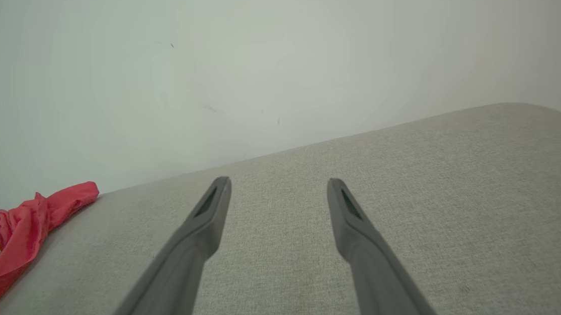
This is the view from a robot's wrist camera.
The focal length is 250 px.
What depth would a depth sensor at the camera report for point (450, 109)? A rough figure will do.

~554 millimetres

is point (297, 238) more distant from the lens than point (215, 226)

yes

Figure out whether point (300, 211) or point (292, 281) is nearer the camera.

point (292, 281)

Looking at this photo, what's the depth of point (476, 192)? A rough figure will do.

~234 millimetres

Find the distance between point (123, 48) and the camera. A rough figure will do.

~544 millimetres

